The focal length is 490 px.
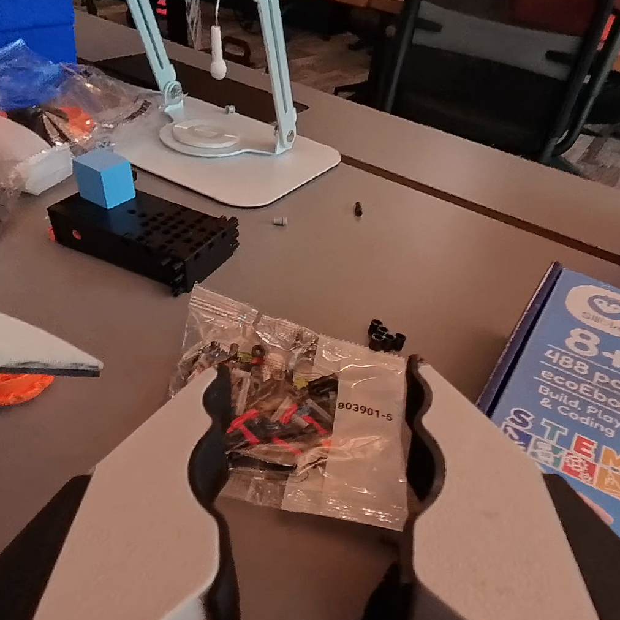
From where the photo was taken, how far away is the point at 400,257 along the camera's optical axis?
0.40 meters

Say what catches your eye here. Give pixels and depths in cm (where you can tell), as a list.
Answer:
- box [577,385]: 20.7 cm
- desk [367,264]: 38.3 cm
- bag [297,424]: 24.0 cm
- orange gear [4,385]

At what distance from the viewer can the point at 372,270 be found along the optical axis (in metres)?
0.38

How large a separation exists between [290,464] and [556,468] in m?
0.11

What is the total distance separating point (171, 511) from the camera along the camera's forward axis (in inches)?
3.06

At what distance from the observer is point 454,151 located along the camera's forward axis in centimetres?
59.5

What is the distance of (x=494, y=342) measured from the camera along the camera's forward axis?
0.32m

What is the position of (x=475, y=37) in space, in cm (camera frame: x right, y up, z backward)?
(41.1, 64.5, -137.9)

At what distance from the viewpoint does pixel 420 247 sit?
41.0 centimetres

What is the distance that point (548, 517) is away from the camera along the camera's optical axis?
0.08 meters

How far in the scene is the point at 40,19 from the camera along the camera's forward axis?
561 millimetres

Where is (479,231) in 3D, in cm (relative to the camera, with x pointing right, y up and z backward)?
(14.7, 6.2, -44.6)

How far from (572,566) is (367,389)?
19.7cm
